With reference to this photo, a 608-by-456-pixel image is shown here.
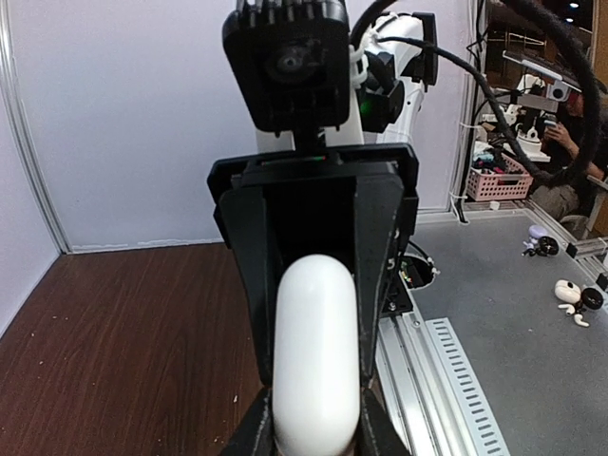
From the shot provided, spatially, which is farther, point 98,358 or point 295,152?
point 98,358

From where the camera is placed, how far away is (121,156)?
1.949ft

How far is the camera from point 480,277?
1.712 ft

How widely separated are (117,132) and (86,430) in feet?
1.834

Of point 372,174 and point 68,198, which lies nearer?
point 372,174

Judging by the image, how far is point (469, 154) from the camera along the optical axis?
635 mm

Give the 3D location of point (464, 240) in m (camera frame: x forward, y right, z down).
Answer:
(0.620, 0.318, 0.006)

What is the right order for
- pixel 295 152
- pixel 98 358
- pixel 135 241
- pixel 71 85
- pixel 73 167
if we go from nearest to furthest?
pixel 295 152
pixel 98 358
pixel 71 85
pixel 73 167
pixel 135 241

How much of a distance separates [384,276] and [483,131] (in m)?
1.142

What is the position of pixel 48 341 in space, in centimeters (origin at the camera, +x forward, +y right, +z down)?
(41.4, -46.7, 18.4)

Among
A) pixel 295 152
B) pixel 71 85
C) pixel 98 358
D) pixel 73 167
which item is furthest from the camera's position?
pixel 73 167

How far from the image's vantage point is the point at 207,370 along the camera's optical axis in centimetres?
39.4

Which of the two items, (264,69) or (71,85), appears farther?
(71,85)

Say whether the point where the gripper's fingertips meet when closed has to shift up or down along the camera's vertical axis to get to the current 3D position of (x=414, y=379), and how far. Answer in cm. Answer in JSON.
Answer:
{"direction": "down", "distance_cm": 13.0}

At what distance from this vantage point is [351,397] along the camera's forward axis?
0.242 ft

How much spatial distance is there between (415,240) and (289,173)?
1.774 feet

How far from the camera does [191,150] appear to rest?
1.988ft

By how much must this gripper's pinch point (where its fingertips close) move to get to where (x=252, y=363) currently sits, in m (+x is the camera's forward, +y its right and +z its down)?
(0.313, -0.082, 0.117)

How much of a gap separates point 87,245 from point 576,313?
1.081 metres

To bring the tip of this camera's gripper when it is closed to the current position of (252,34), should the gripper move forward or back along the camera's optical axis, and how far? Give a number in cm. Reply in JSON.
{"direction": "back", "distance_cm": 1.7}

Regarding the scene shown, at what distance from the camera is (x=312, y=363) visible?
0.251 feet

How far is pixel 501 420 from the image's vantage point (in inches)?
11.82

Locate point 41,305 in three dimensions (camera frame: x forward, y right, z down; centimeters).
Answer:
(48.8, -56.1, 14.0)

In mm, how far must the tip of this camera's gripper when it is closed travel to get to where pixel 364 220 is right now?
67

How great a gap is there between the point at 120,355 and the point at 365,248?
462 millimetres

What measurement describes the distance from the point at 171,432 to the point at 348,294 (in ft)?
1.182

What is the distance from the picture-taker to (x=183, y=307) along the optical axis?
499mm
